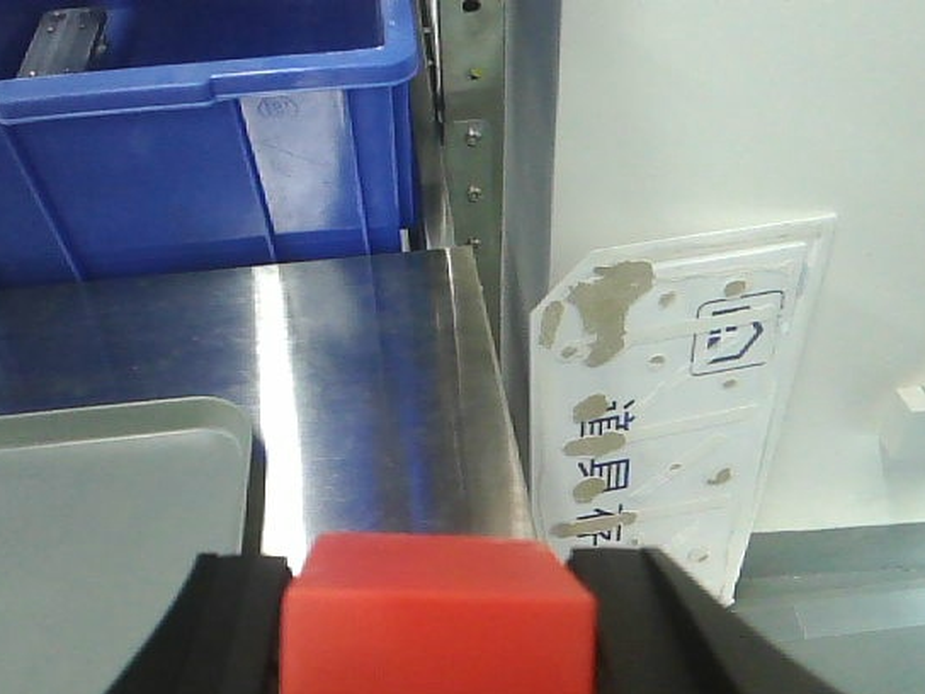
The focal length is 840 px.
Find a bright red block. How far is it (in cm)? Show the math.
Position in the image: (434, 681)
Opposite edges: (281, 674), (595, 674)
Apparent size = 595 - 281 = 314 px
Actual size ~ 3.2 cm
Distance from the camera = focal length * actual size / apparent size = 840 * 3.2 / 314 = 8.6 cm
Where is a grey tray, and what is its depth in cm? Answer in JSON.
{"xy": [53, 560], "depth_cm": 39.0}
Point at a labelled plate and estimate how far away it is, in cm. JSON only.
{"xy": [674, 392], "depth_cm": 96.5}
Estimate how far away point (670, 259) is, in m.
0.856
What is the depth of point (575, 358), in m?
0.909
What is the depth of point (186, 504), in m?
0.407
